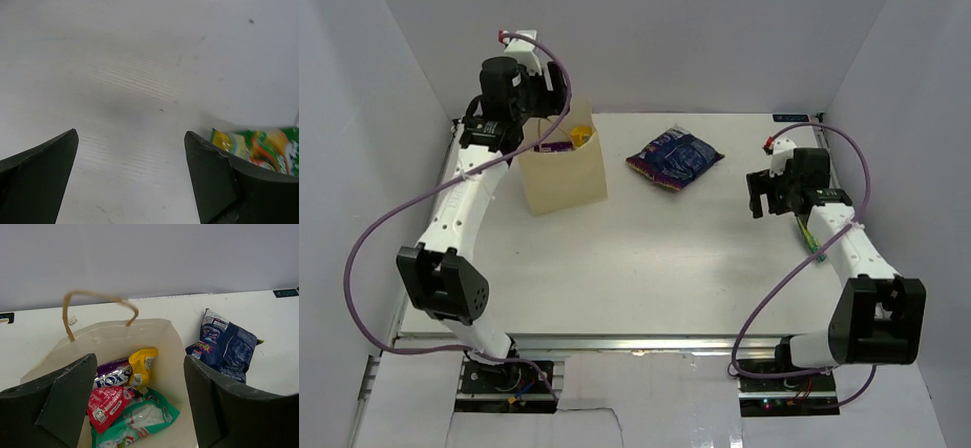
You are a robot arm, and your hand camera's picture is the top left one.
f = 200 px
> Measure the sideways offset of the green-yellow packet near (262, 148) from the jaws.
From here, 0.174 m to the right.
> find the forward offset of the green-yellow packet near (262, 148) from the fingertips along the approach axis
0.054 m more.
